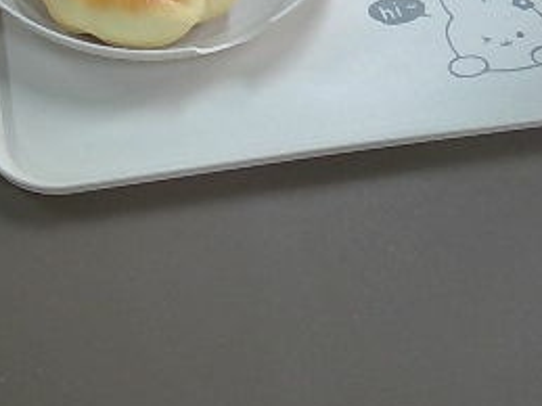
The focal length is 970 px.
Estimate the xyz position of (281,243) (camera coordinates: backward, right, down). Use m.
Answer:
(-0.408, 0.004, 0.017)

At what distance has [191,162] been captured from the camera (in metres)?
0.420

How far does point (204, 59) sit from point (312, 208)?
0.088 m

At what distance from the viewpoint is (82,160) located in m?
0.415

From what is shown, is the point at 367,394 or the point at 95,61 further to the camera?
the point at 95,61

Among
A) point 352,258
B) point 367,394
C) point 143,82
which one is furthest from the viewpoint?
point 143,82

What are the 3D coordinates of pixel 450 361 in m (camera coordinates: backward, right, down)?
(-0.391, 0.071, 0.063)

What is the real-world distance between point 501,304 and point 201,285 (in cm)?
12.3

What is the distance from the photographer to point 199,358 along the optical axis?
379 mm

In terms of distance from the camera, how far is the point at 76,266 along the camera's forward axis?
1.285 feet

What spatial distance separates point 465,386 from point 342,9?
190 mm

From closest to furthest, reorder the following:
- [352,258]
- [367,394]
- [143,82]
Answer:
[367,394], [352,258], [143,82]

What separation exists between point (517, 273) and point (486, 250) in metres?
0.016

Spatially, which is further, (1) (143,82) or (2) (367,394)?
(1) (143,82)

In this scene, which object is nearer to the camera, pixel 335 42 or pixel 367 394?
pixel 367 394

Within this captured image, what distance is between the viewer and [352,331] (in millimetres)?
392

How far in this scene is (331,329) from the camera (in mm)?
392

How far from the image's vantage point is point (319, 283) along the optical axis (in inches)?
15.77

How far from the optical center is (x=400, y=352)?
0.391m

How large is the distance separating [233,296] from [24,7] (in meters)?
0.168

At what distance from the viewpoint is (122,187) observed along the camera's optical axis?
0.412 m

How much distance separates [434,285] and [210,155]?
11.0cm

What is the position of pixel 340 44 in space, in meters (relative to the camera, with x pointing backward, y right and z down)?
(-0.460, 0.032, -0.074)
